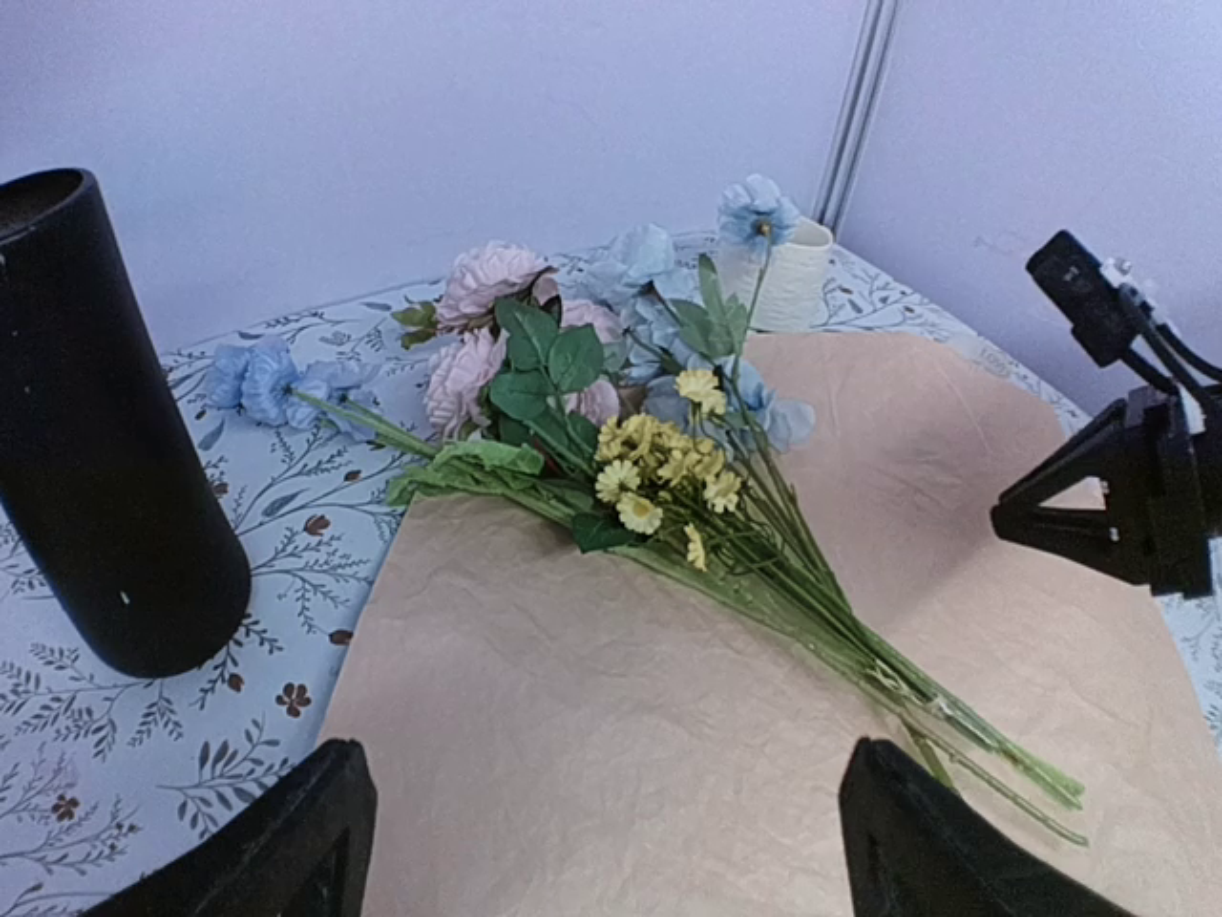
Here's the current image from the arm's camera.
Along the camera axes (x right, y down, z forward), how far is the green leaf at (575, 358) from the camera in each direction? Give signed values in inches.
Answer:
(-0.7, -2.0, 14.2)
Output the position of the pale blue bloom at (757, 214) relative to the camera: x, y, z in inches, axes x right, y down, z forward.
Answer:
(4.2, -6.6, 17.1)
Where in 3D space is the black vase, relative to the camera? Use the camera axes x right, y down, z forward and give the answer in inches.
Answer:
(-6.9, 0.7, 7.3)
